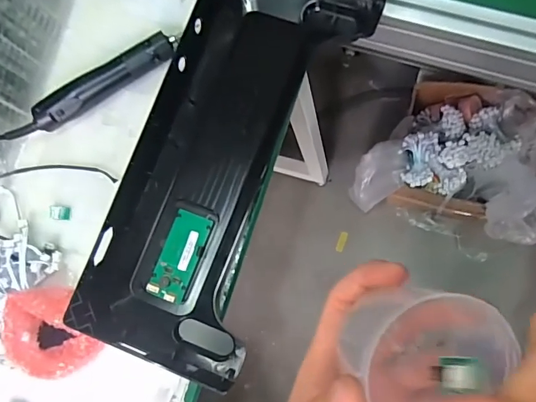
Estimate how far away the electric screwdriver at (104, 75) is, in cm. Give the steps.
Edges: (34, 125), (174, 38)
Physical size across the view ≈ 21.4 cm
Apparent size = √((174 − 34)² + (125 − 38)²) = 165 px
Focal length ≈ 440 px
Depth = focal length × physical size ÷ apparent size = 440 × 21.4 ÷ 165 = 57.1 cm
